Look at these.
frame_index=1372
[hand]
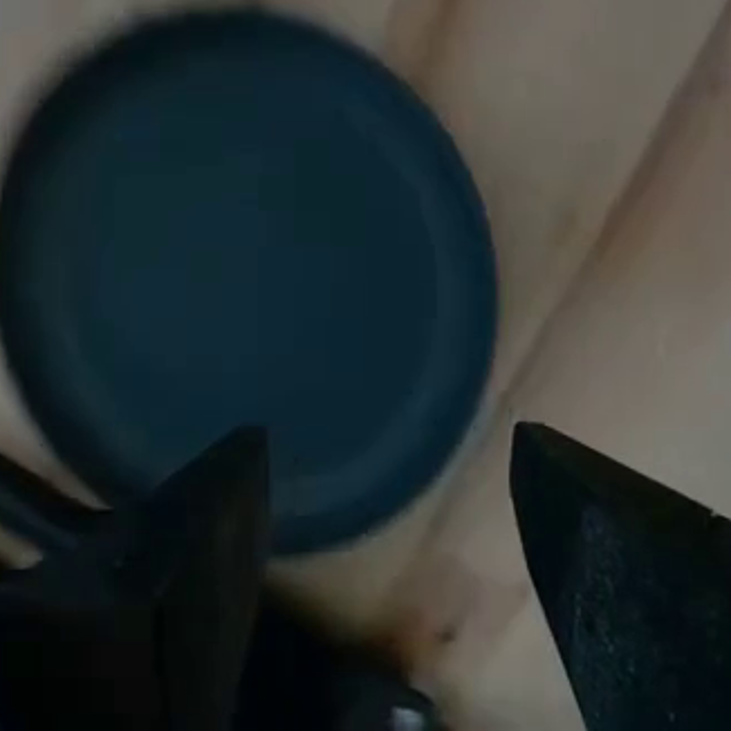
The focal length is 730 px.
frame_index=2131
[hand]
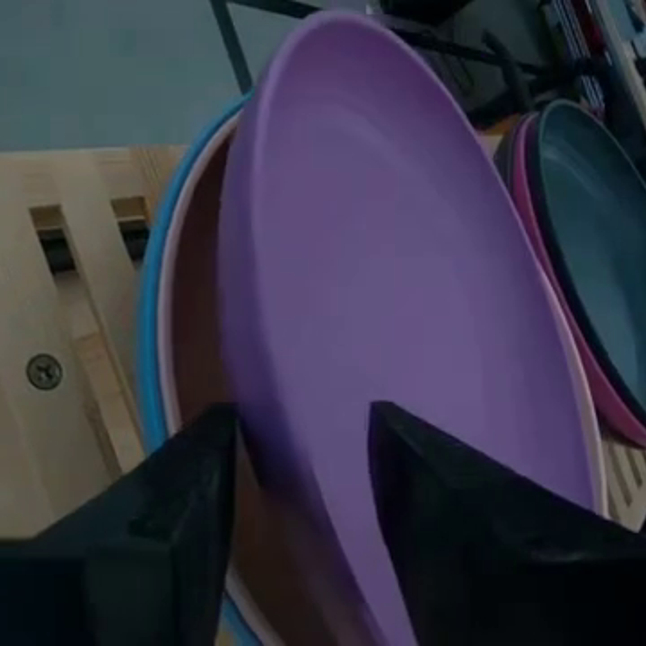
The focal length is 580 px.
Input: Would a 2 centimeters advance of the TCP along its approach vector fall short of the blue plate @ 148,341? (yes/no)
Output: no
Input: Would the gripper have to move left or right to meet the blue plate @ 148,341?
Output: left
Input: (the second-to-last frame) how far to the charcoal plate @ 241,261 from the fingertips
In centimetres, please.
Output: 17.0 centimeters
